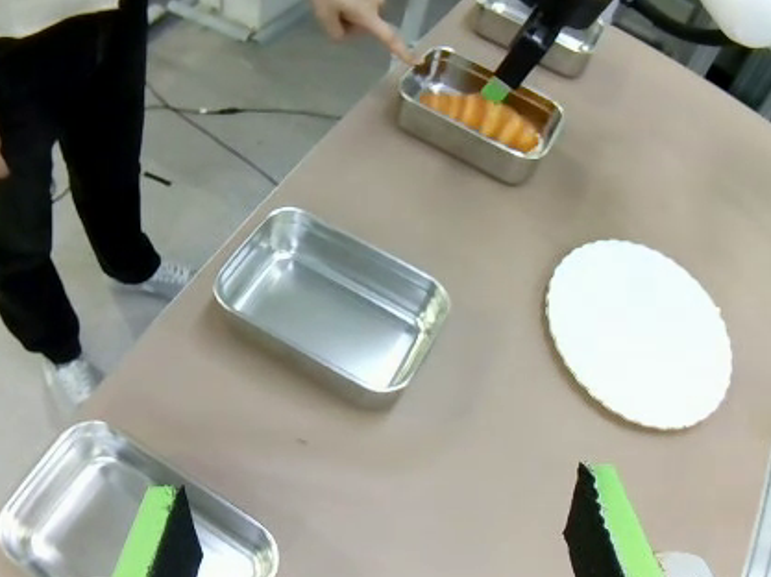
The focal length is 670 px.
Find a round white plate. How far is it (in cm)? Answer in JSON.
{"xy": [636, 330], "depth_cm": 64.8}
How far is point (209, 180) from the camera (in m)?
1.868
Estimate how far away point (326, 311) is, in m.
0.608
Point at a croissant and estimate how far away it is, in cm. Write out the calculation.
Position in the image: (492, 121)
Edge pixels: (440, 92), (537, 141)
Apparent span = √((537 − 440)² + (141 − 92)²) = 109 px
True span ≈ 12.9 cm
Depth = focal length × true span / apparent span = 670 × 12.9 / 109 = 79.3 cm
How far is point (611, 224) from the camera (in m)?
0.730
